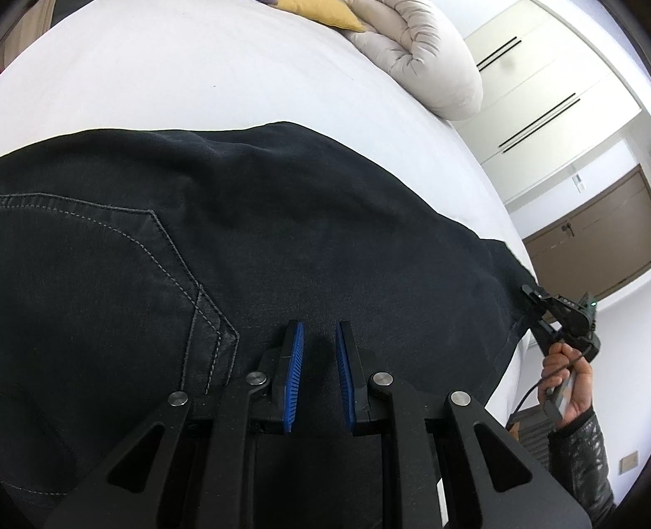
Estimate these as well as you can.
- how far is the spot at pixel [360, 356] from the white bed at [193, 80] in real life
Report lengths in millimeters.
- 259 mm
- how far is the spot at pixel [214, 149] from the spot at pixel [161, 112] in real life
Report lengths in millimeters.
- 75 mm
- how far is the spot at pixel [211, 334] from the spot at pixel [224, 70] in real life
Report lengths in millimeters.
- 266 mm
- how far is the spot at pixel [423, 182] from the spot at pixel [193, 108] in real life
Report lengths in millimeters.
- 327 mm
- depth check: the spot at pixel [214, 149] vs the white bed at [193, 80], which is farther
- The white bed at [193, 80]
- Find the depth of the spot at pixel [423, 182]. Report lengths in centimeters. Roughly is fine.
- 36 cm
